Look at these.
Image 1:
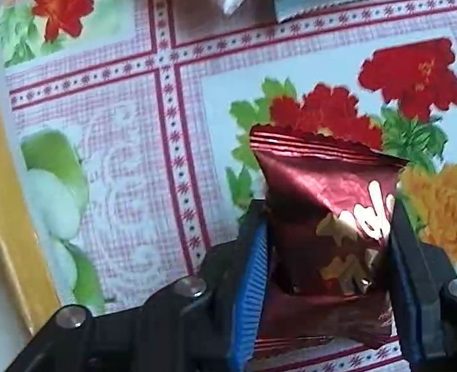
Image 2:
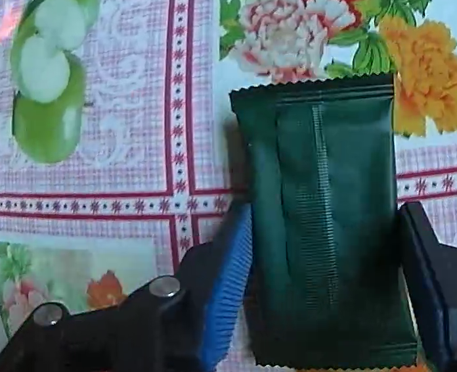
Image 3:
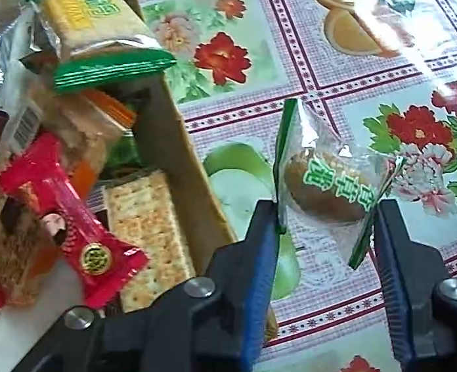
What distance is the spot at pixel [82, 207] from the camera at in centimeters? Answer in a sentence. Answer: The z-distance from the camera to the spot at pixel [82, 207] is 15.7 cm.
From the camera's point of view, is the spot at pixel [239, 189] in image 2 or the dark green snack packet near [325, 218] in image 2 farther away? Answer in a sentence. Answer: Of the dark green snack packet near [325, 218] in image 2 and the spot at pixel [239, 189] in image 2, the more distant from the viewpoint is the spot at pixel [239, 189] in image 2.
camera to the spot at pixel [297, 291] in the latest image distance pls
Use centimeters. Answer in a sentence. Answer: The distance from the camera to the spot at pixel [297, 291] in the latest image comes out to 18.9 cm.
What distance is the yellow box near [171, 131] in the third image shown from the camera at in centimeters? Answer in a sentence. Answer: The picture puts the yellow box near [171, 131] in the third image shown at a depth of 19.4 cm.
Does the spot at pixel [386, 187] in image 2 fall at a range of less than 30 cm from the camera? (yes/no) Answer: Yes.
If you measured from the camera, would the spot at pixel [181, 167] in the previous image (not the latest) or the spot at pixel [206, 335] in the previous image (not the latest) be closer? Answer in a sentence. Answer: Measured from the camera, the closer of the spot at pixel [181, 167] in the previous image (not the latest) and the spot at pixel [206, 335] in the previous image (not the latest) is the spot at pixel [206, 335] in the previous image (not the latest).
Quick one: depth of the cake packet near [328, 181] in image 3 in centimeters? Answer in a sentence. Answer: The scene depth at the cake packet near [328, 181] in image 3 is 11.3 cm.
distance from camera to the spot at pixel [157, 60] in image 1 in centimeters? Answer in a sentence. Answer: The distance from the camera to the spot at pixel [157, 60] in image 1 comes out to 14.5 cm.
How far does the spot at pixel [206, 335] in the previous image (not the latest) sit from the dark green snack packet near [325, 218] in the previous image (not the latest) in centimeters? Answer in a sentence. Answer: The Euclidean distance from the dark green snack packet near [325, 218] in the previous image (not the latest) to the spot at pixel [206, 335] in the previous image (not the latest) measures 5.2 cm.
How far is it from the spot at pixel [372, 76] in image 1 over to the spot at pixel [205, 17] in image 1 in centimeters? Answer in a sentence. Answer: The vector from the spot at pixel [372, 76] in image 1 to the spot at pixel [205, 17] in image 1 has a length of 6.7 cm.
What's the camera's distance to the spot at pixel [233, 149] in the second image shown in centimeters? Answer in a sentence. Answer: The spot at pixel [233, 149] in the second image shown is at a depth of 13.2 cm.
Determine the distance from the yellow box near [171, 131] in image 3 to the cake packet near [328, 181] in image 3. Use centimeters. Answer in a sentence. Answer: The yellow box near [171, 131] in image 3 and the cake packet near [328, 181] in image 3 are 10.2 cm apart.
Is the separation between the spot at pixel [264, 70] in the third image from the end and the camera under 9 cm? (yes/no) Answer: No.
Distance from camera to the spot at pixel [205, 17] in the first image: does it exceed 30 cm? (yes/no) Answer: No.
